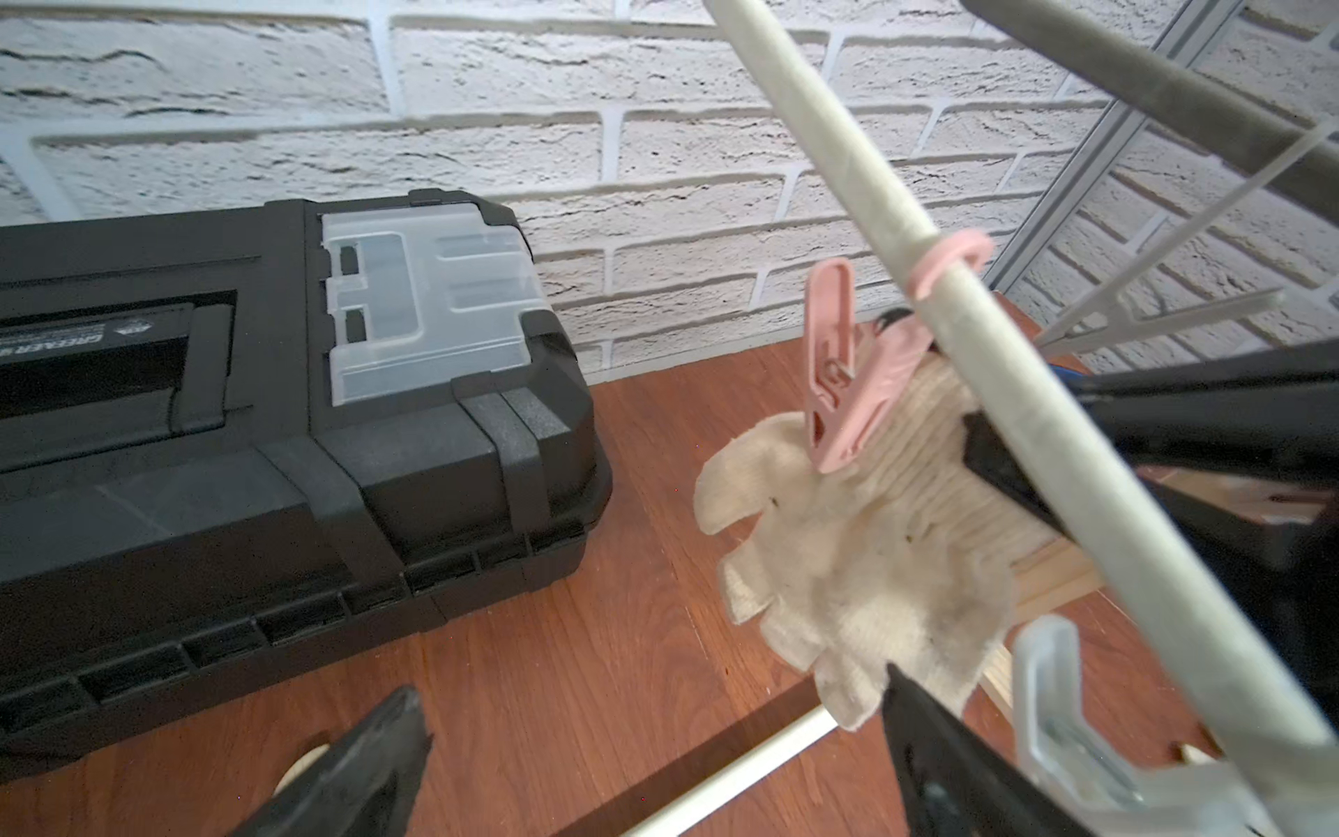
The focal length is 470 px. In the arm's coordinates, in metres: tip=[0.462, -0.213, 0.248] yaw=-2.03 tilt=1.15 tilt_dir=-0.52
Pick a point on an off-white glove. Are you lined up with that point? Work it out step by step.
Off-white glove: at (909, 612)
Spot straight below the gripper: (606, 790)
Error right in the image ≈ 0.083 m
Error up in the image ≈ 0.030 m
Image right, in the arm's axes = (cos(yaw), sin(yaw)) = (cos(-2.03), sin(-2.03)) = (-0.443, -0.896)
Image up, in the arm's axes = (-sin(yaw), cos(yaw)) = (0.896, -0.443)
Move = error right · image right + error up · image up = 0.083 · (-0.443, -0.896) + 0.030 · (0.896, -0.443) = (-0.010, -0.088) m
Target = tip + move = (0.462, -0.213) + (-0.010, -0.088) = (0.452, -0.301) m
Length of the move = √((-0.010)² + (-0.088)²) = 0.089 m
Lined up (within 0.02 m)? 0.089 ≥ 0.02, so no
